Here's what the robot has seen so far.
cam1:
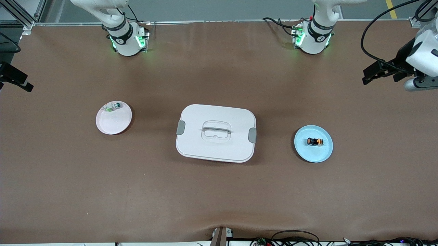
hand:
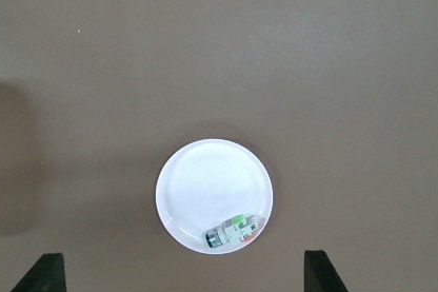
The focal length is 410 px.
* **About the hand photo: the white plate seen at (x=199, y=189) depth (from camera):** 65.1 cm
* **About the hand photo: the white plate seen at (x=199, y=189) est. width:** 18.5 cm
